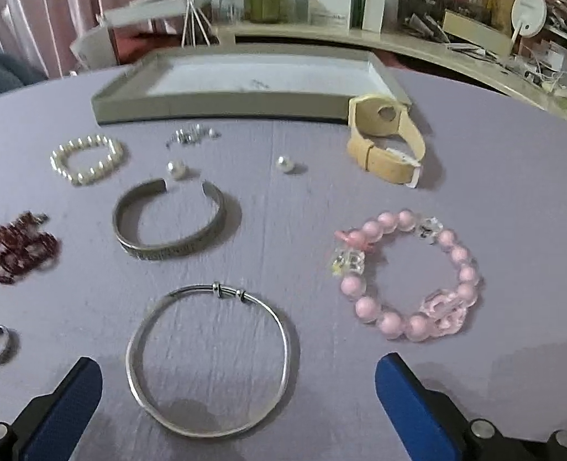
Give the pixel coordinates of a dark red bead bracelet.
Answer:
(21, 247)

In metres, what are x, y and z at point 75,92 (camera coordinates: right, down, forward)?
(-0.280, -0.203, 0.385)

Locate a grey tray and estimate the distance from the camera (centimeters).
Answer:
(239,100), 27.9 centimeters

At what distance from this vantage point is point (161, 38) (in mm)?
802

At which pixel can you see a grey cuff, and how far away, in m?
[169, 227], 0.189 m

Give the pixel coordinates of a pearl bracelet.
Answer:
(87, 159)

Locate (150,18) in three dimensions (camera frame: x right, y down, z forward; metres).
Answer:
(-0.275, -0.485, 0.615)

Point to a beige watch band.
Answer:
[386, 141]

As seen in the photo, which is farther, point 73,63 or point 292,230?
point 73,63

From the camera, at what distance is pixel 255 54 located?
1.372 feet

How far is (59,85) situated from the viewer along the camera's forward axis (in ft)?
1.39

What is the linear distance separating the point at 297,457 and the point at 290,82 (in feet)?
1.18

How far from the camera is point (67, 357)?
0.13 metres

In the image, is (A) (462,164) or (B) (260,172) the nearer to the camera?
(B) (260,172)

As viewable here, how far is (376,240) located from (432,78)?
397 mm

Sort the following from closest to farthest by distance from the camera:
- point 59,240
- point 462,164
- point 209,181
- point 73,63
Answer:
1. point 59,240
2. point 209,181
3. point 462,164
4. point 73,63

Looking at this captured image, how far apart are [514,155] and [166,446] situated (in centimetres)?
37.9

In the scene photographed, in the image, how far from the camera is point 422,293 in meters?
0.16

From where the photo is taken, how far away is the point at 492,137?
314mm

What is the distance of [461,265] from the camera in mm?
171

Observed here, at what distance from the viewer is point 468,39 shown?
78.6 cm

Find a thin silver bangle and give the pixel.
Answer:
(211, 360)

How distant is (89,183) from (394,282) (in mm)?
215
